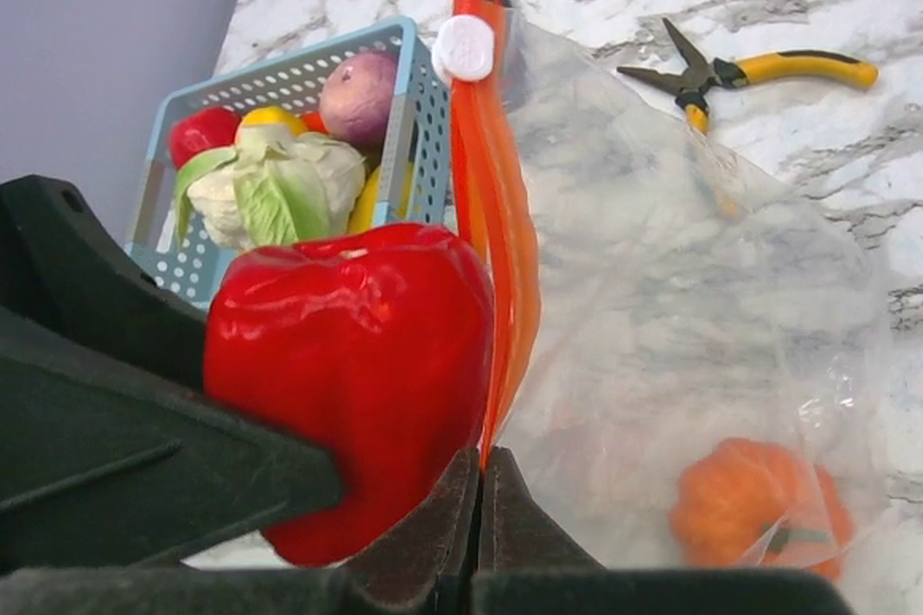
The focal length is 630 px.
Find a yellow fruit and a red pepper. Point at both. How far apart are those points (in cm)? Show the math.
Yellow fruit: at (361, 215), depth: about 43.8 cm
Red pepper: at (351, 342), depth: about 13.3 cm
Gap in the image plane: about 13.0 cm
Depth gap = 43.8 - 13.3 = 30.5 cm
Straight-line distance = sqrt(gap in the image plane^2 + depth gap^2) = sqrt(13.0^2 + 30.5^2) = 33.2 cm
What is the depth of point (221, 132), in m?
0.535
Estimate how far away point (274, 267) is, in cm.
13.4
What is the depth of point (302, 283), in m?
0.132
